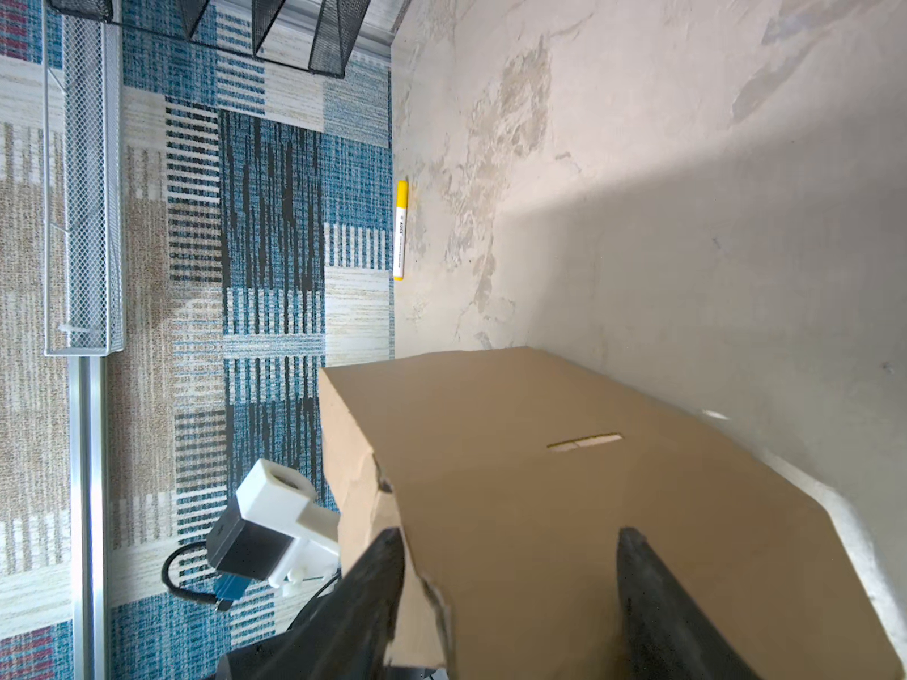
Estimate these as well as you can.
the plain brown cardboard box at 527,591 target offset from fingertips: right: 0.4 centimetres; down: 0.4 centimetres; back: 0.6 centimetres
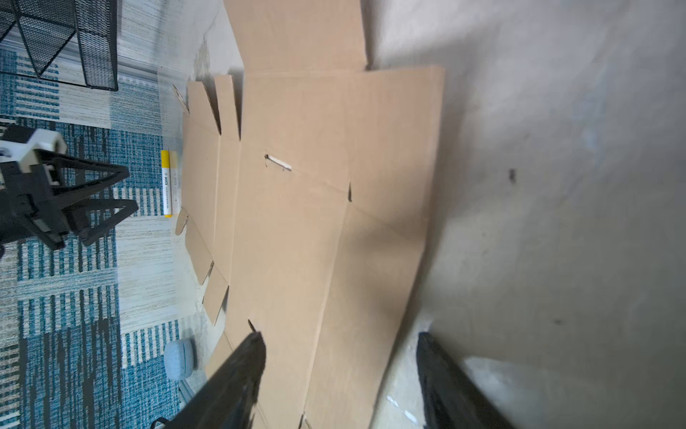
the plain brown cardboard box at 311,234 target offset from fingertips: left: 1.8 centimetres; up: 1.2 centimetres; forward: 6.1 centimetres
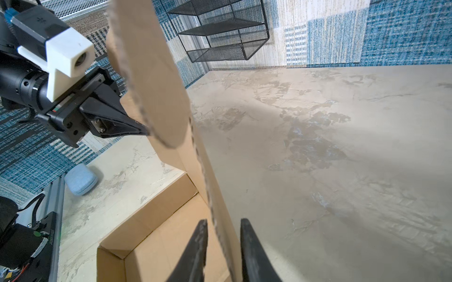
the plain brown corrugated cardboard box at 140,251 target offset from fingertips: left: 13.4 centimetres; down: 17.4 centimetres; forward: 8.9 centimetres
